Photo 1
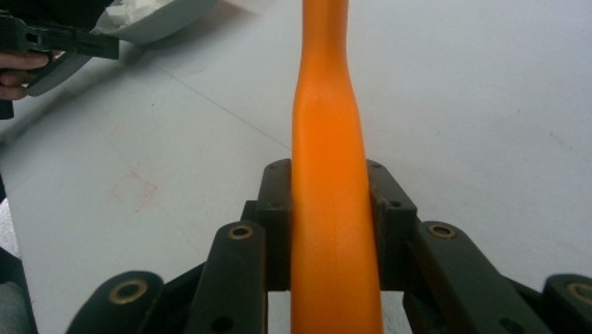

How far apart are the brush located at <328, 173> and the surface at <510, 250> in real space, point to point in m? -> 0.111 meters
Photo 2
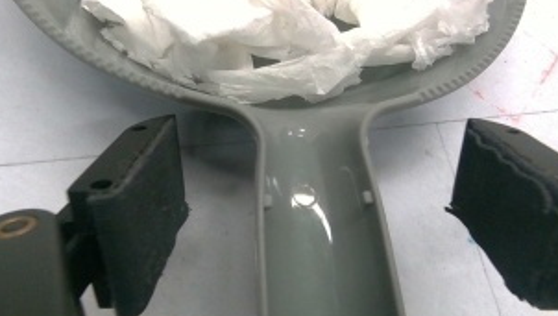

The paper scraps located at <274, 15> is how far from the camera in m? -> 0.108 meters
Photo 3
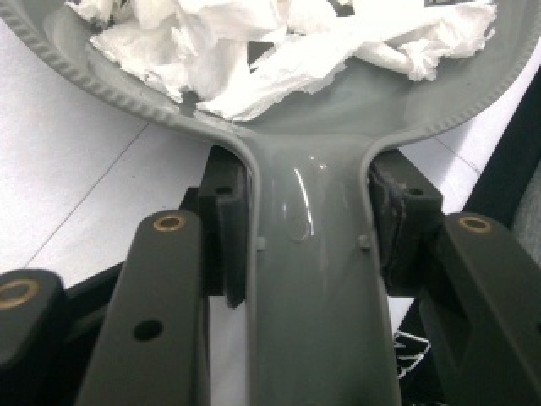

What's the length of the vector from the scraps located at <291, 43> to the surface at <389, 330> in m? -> 0.079 meters
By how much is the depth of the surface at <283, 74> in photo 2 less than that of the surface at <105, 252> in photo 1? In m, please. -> 0.108 meters
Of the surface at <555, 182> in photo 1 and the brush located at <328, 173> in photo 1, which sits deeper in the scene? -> the surface at <555, 182> in photo 1
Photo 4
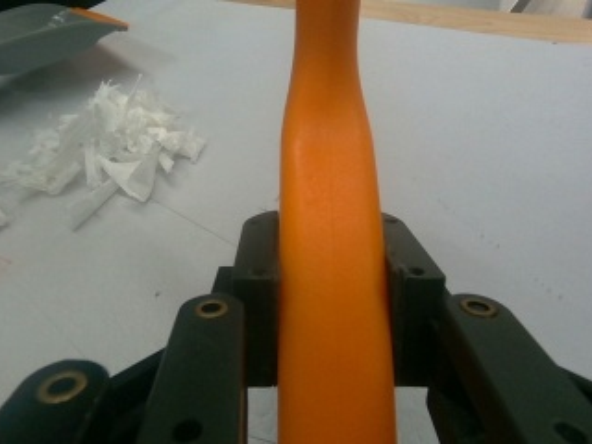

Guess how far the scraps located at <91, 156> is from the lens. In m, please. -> 0.278 meters
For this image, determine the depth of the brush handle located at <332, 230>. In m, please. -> 0.087 meters
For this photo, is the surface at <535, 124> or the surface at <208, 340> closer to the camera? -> the surface at <208, 340>
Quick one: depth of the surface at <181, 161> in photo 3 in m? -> 0.117 meters
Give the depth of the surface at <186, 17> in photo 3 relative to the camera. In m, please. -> 0.097 meters
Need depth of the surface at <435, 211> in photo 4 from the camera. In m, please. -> 0.224 meters
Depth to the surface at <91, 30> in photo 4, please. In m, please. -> 0.375 meters
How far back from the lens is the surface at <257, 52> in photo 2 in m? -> 0.112 meters
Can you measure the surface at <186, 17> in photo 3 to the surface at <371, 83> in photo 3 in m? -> 0.058 meters
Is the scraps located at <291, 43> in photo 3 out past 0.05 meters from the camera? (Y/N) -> Y
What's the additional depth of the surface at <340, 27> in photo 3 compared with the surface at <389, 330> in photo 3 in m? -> 0.023 meters
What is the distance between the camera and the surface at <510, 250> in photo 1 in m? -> 0.140 meters
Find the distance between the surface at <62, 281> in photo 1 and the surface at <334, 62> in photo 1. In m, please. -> 0.240 meters
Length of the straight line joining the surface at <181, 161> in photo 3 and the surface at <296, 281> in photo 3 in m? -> 0.056 meters
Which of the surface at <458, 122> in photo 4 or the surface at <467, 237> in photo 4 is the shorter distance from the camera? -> the surface at <467, 237> in photo 4
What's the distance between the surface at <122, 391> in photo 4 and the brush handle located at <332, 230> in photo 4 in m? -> 0.049 meters
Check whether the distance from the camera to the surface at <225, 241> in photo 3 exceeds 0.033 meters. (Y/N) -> Y
